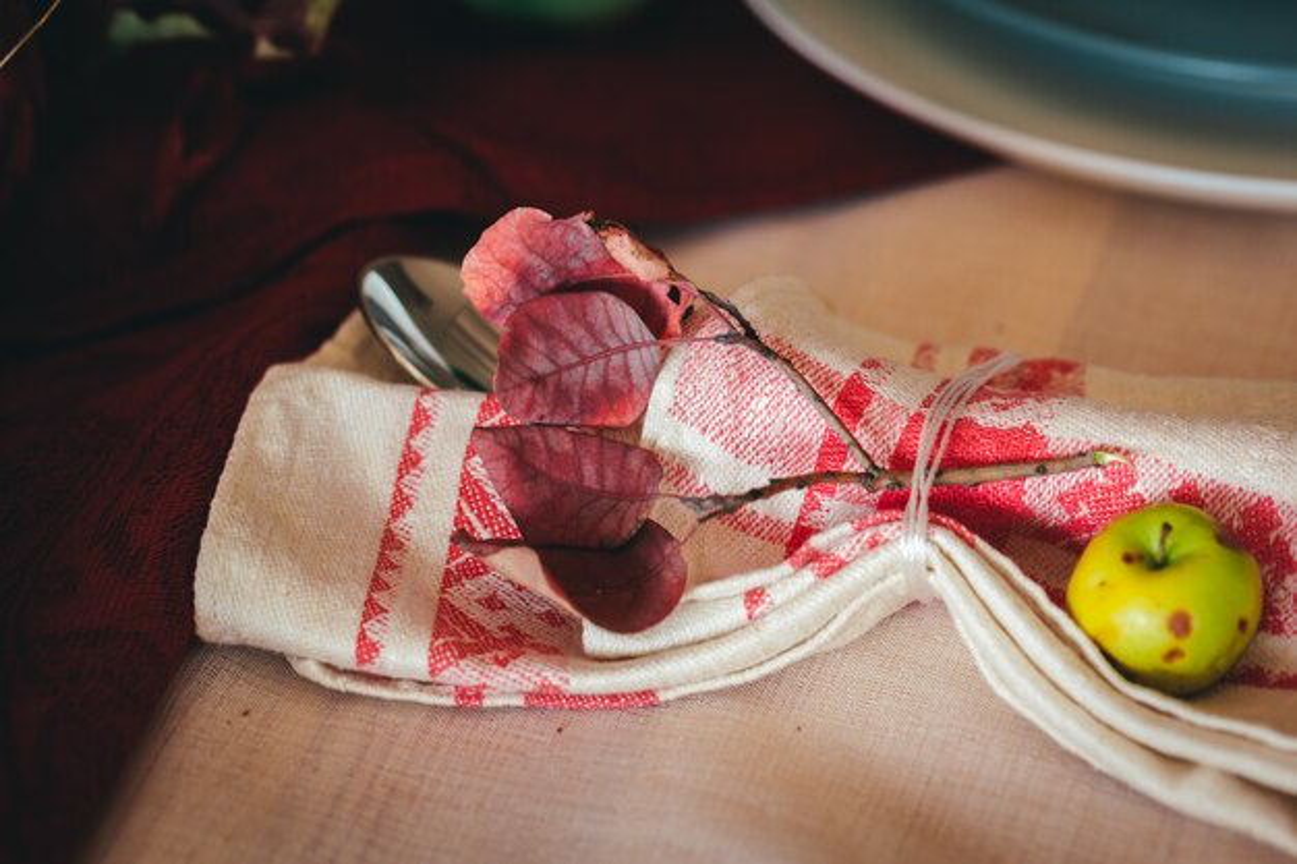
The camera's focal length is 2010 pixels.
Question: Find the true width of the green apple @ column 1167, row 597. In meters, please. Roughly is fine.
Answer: 0.04 m

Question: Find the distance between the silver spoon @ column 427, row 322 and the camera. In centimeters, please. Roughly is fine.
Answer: 52 cm

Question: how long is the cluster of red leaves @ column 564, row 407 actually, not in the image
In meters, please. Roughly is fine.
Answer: 0.09 m

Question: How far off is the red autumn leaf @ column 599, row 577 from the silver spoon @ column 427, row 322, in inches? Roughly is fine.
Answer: 5 in

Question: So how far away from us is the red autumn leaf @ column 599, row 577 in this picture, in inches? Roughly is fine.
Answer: 17 in

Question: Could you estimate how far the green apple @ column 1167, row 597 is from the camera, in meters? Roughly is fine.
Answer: 0.41 m

